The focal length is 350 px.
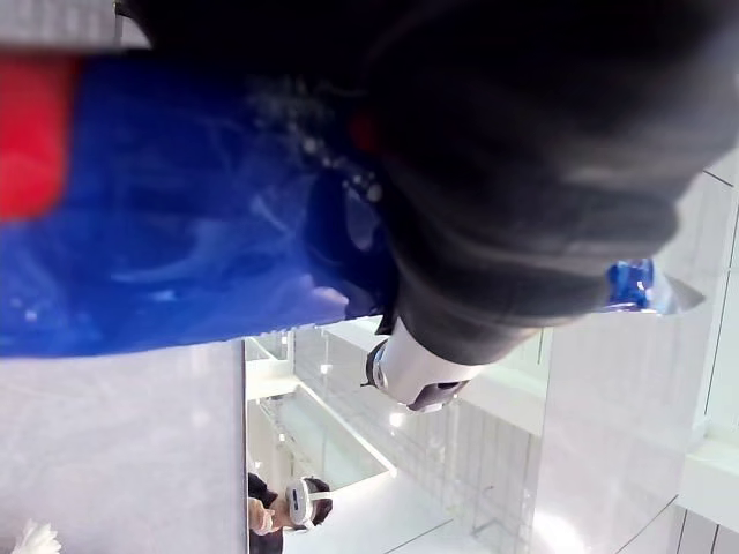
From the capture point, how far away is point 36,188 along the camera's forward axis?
0.044m

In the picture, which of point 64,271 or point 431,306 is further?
point 431,306

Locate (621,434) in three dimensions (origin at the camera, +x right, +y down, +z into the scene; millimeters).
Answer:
(800, 477, 1150)

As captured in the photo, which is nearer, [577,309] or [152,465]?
[577,309]

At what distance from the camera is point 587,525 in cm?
120.8

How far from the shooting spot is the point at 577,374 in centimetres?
103.2

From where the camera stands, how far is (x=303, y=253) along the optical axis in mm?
62

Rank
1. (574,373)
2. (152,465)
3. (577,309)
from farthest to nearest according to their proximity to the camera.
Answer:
1. (574,373)
2. (152,465)
3. (577,309)

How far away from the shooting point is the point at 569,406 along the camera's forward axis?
3.494 ft

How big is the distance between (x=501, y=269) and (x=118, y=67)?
0.062 metres

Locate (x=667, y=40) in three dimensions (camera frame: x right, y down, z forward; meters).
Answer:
(0.031, -0.027, 0.037)

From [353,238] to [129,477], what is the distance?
378 millimetres

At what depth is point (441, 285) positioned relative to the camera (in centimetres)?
6.5

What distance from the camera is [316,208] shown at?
0.059 m

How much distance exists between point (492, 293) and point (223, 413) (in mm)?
364

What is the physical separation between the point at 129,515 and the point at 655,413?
4.922 ft

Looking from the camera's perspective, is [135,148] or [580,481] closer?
[135,148]

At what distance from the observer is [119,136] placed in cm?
4.5

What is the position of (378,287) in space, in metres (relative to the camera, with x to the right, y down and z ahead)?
(-0.001, -0.001, 0.072)

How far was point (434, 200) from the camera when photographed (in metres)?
0.057

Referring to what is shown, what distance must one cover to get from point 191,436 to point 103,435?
0.070 m

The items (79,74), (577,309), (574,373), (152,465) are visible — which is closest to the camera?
(79,74)
